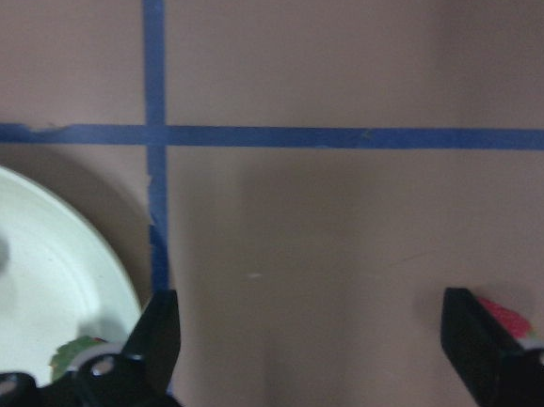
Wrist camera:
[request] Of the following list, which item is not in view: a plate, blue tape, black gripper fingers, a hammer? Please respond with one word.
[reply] Hammer
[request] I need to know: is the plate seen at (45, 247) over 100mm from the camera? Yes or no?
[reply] Yes.
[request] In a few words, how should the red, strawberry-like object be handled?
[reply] Grip gently, without squeezing.
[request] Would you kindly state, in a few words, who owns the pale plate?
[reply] The photo cannot show that.
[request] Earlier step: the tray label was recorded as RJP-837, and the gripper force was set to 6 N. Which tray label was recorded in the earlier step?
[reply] The recorded tray label was RJP-837.
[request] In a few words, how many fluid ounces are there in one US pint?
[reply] 16 US fluid ounces
